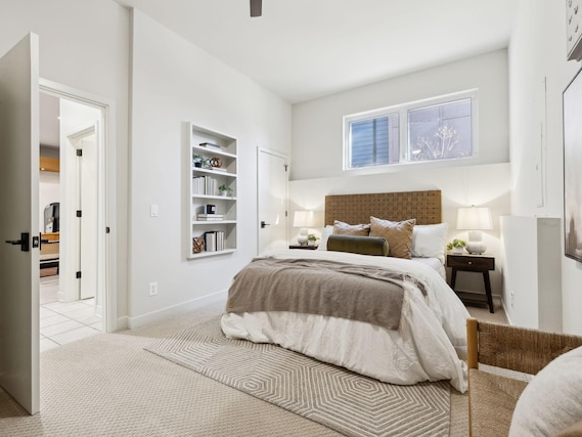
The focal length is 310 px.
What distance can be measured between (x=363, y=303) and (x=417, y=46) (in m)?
3.16

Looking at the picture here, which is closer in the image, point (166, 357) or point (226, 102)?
point (166, 357)

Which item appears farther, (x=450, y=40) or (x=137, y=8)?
(x=450, y=40)

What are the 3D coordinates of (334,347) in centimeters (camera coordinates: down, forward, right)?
(90, 215, 31)

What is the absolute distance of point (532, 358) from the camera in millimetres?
1112

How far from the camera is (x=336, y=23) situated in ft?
10.5

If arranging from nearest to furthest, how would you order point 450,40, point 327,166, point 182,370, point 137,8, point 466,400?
1. point 466,400
2. point 182,370
3. point 137,8
4. point 450,40
5. point 327,166

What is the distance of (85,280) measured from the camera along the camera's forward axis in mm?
3974

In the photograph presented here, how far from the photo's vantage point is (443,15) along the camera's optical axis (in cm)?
306

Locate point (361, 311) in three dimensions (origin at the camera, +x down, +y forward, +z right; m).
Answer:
(0.63, 2.08, 0.48)

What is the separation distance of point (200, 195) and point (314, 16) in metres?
2.25

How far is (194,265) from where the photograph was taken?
3609 millimetres

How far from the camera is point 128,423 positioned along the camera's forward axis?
159cm

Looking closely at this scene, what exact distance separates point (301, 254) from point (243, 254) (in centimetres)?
158

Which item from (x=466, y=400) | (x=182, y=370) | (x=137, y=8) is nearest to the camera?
(x=466, y=400)

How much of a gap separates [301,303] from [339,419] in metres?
0.88

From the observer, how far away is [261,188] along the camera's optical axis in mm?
4669

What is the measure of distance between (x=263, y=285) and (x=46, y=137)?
21.2 ft

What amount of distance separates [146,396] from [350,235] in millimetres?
2524

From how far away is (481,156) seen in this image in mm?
3850

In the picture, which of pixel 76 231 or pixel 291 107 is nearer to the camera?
pixel 76 231

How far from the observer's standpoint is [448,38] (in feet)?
11.3

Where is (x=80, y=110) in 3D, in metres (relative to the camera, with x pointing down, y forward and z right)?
(-1.24, 3.54, -2.42)
